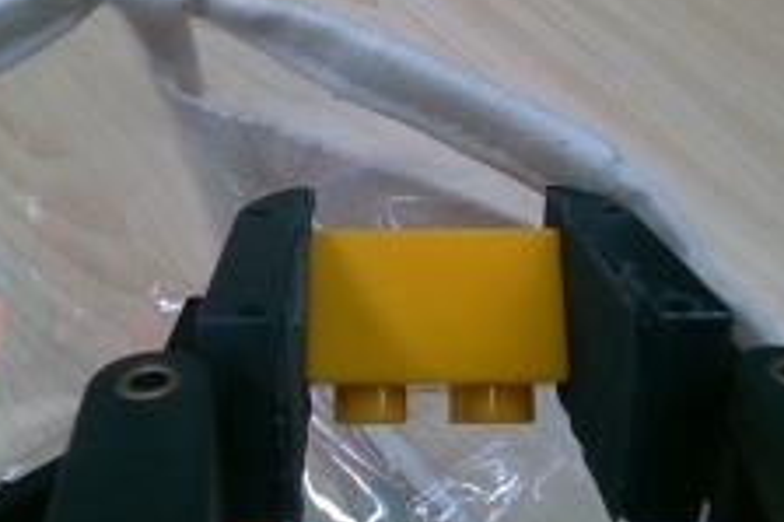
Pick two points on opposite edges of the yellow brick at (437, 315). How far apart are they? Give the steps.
Real size ≈ 1.9 cm
Edges: (437, 229), (437, 383)
Size in the image = 383 - 229 = 154 px
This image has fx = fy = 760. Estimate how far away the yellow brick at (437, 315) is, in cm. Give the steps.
Depth = focal length * real size / size in the image = 760 * 1.9 / 154 = 9.4 cm
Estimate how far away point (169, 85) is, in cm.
13.3
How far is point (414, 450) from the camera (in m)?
0.271
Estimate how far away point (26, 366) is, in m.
0.289
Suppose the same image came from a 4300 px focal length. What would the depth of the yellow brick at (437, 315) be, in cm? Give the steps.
Depth = focal length * real size / size in the image = 4300 * 1.9 / 154 = 53.1 cm
